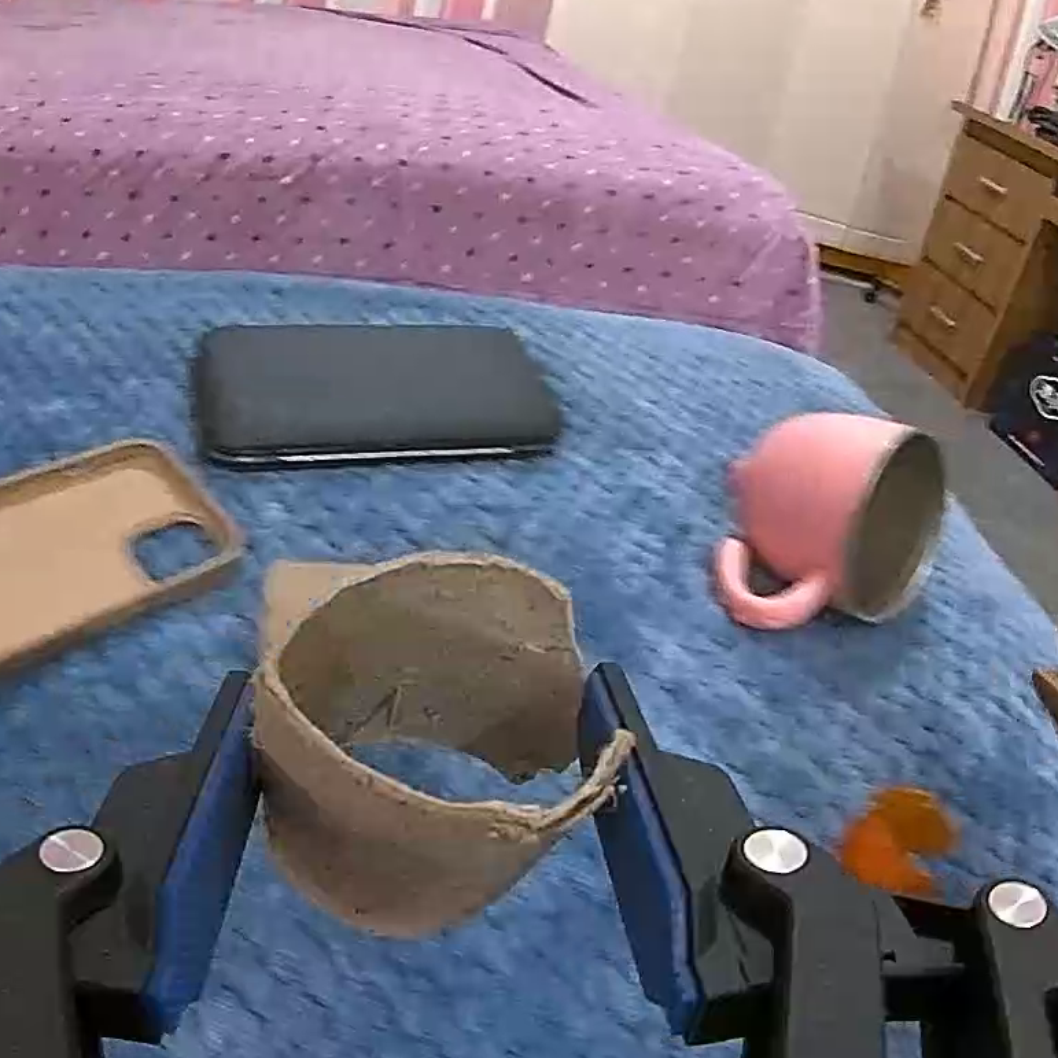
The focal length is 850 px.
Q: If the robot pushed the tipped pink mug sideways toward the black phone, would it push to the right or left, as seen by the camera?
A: left
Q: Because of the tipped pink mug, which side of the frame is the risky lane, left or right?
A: right
